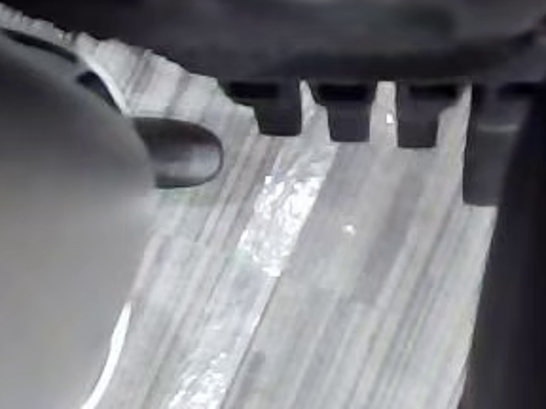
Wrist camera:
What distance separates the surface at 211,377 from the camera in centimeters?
62.8 cm
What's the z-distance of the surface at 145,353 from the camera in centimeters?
62.1 cm
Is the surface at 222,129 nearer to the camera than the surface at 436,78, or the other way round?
The surface at 436,78
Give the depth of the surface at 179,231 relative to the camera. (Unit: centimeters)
59.4 cm
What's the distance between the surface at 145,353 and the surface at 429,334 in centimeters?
30.0 cm
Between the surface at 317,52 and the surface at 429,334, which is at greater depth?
The surface at 429,334
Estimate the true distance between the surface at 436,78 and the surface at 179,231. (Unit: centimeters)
53.4 cm
